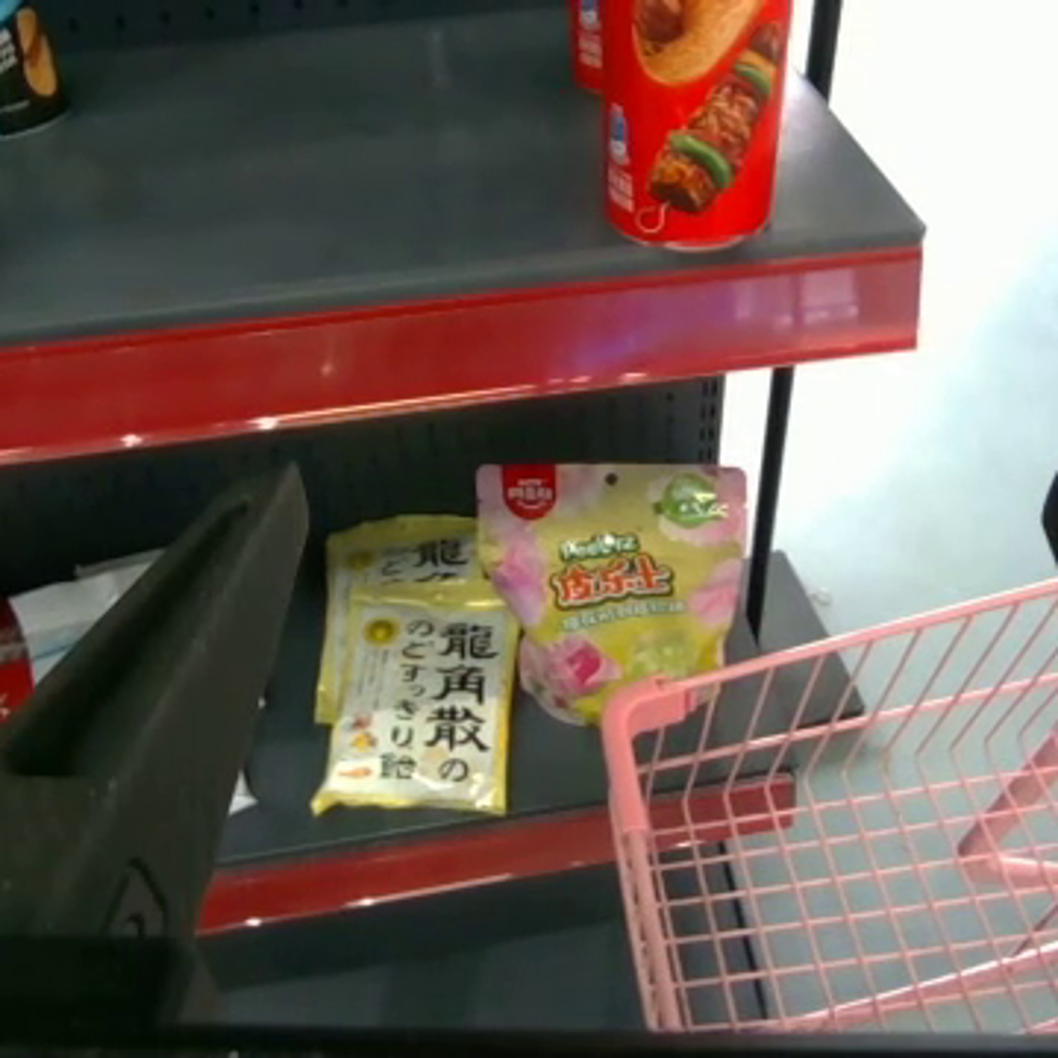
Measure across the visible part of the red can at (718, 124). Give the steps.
Actual size ≈ 6.1 cm
Opposite edges: (606, 124), (780, 124)
Apparent size = 780 - 606 = 174 px
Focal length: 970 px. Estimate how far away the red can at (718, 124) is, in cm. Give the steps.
Distance from the camera = focal length · actual size / apparent size = 970 · 6.1 / 174 = 34.0 cm
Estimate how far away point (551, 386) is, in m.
0.366
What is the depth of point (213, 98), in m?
0.489
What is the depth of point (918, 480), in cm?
168.4
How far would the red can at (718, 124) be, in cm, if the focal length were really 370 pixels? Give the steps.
Distance from the camera = focal length · actual size / apparent size = 370 · 6.1 / 174 = 13.0 cm
